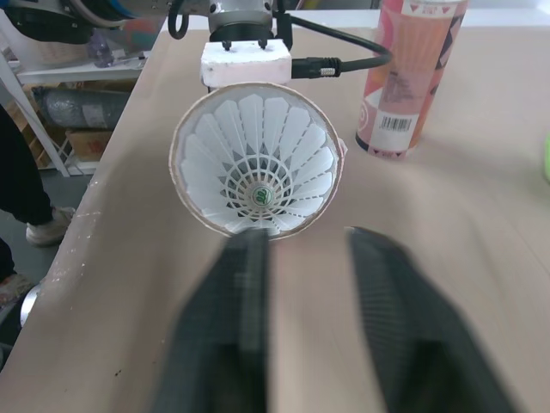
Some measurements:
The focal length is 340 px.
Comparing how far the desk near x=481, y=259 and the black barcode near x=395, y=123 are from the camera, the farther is the black barcode.
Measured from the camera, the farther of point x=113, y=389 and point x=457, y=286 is point x=457, y=286.
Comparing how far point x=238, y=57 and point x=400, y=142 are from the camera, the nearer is point x=238, y=57.
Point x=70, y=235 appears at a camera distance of 0.278m.
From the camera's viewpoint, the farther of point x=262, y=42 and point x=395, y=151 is point x=395, y=151.
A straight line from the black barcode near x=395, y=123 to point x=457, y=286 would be 0.156m long.
